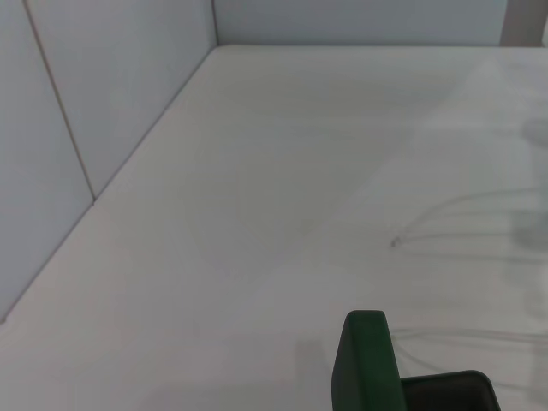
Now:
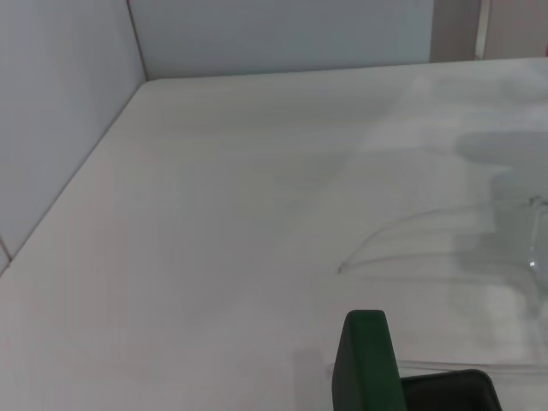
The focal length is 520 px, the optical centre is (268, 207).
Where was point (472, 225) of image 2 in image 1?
[531, 208]
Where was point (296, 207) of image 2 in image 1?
[359, 176]
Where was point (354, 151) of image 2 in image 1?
[419, 128]
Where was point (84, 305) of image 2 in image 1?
[160, 245]
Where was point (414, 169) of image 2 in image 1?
[478, 151]
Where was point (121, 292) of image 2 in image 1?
[193, 237]
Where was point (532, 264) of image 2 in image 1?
out of view
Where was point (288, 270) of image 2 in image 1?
[348, 233]
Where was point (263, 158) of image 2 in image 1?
[328, 128]
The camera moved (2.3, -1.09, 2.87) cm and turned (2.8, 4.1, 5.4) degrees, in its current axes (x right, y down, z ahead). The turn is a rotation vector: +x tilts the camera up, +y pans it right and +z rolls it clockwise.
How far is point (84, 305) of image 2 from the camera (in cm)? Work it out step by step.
Match in image 1: (160, 245)
Lens distortion: small
Without the rotation = (160, 245) rotated by (-2.8, -4.1, -5.4) degrees = (125, 284)
Shift in x = 125 − 84 = 41 px
Pixels from centre = 125 − 268 = -143 px
Depth = (focal length × move right − pixels from centre × move ahead) ÷ shift = (520 × 2.3 − (-143) × 2.87) ÷ 41 = (1196 − (-410.41)) ÷ 41 = 1606.41 ÷ 41 = 39.2 cm
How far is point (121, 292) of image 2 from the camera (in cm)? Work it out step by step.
Match in image 1: (193, 237)
Lens distortion: small
Without the rotation = (193, 237) rotated by (-2.8, -4.1, -5.4) degrees = (159, 272)
Shift in x = 159 − 121 = 38 px
Pixels from centre = 159 − 268 = -109 px
Depth = (focal length × move right − pixels from centre × move ahead) ÷ shift = (520 × 2.3 − (-109) × 2.87) ÷ 38 = (1196 − (-312.83)) ÷ 38 = 1508.83 ÷ 38 = 39.7 cm
